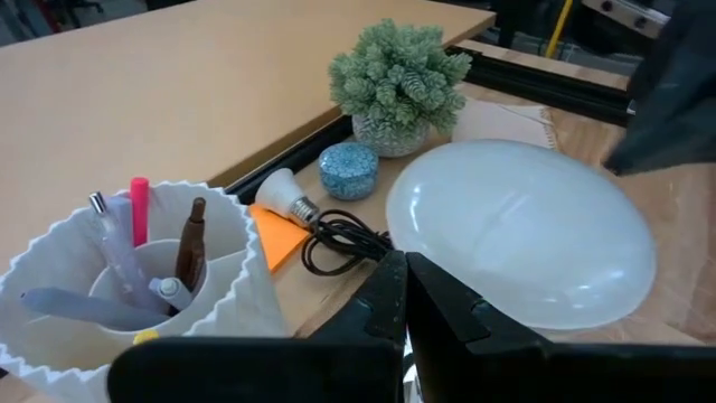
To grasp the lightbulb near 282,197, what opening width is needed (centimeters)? 3.4
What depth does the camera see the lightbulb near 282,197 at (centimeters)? 34.2
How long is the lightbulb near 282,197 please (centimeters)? 5.7
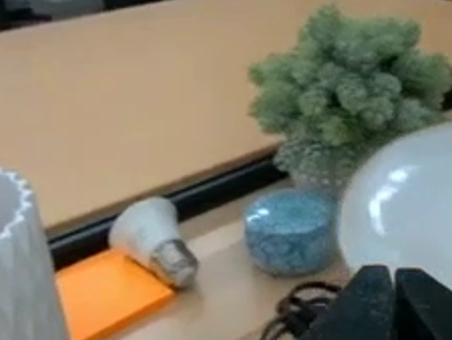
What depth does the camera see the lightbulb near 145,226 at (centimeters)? 42.6
